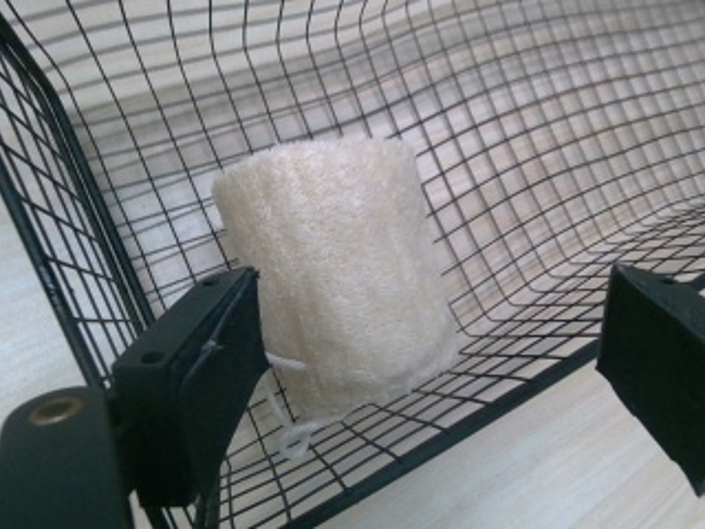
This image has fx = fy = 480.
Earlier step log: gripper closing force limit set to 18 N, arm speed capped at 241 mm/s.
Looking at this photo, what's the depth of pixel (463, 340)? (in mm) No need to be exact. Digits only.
207
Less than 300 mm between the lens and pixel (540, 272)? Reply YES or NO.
YES
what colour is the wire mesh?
black
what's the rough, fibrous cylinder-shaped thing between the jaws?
a loofah
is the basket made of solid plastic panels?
No, its sides are open wire mesh.
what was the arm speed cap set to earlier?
241 mm/s
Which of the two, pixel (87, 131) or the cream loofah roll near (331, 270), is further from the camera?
pixel (87, 131)
